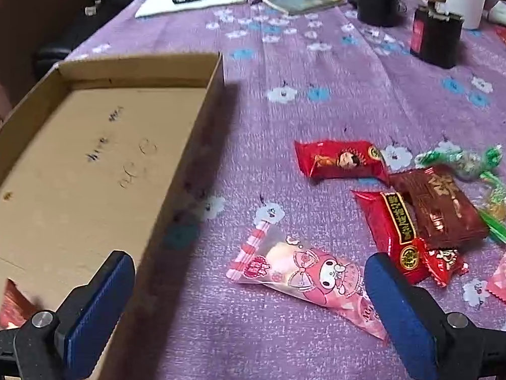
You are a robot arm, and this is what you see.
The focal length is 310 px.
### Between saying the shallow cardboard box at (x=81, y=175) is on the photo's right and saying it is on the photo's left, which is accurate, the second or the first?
the second

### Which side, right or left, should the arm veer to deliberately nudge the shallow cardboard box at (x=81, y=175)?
left

